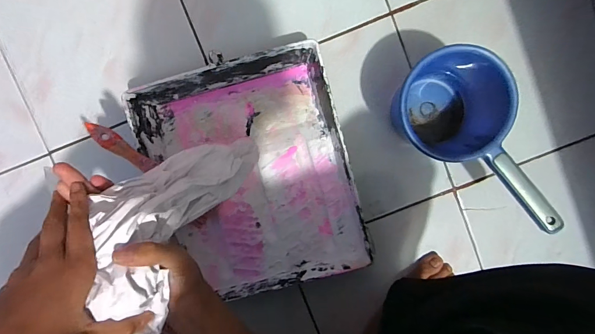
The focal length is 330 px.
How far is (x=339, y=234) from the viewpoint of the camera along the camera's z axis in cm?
53.1

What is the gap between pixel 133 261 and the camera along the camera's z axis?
289 millimetres

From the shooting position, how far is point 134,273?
0.293m

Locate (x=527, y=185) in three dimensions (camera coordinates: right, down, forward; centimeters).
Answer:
(29.4, 2.4, 42.7)

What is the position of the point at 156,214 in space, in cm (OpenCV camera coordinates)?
(-14.0, 4.7, 33.3)

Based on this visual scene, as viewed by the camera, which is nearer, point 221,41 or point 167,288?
point 167,288

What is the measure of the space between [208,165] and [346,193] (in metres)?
0.240

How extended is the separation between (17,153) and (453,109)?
28.19 inches

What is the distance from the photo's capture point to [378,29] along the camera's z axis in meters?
0.533

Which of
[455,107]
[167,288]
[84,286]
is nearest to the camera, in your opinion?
[84,286]

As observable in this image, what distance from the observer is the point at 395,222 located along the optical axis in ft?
1.944

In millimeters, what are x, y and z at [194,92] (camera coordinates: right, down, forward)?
(-166, -120, 540)

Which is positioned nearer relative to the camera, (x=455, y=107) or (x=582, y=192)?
(x=455, y=107)

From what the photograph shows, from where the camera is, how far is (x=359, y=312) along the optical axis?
59.7 cm

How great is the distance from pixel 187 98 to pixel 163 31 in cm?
11.1

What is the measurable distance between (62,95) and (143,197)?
1.197 ft

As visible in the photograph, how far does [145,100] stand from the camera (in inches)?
20.32

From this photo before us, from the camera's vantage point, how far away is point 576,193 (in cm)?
72.6

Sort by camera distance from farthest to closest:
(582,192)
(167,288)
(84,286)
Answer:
(582,192), (167,288), (84,286)

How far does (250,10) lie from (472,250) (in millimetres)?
544

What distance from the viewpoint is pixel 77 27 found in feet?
1.767

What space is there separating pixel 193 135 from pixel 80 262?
0.302 m

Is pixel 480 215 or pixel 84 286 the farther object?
pixel 480 215
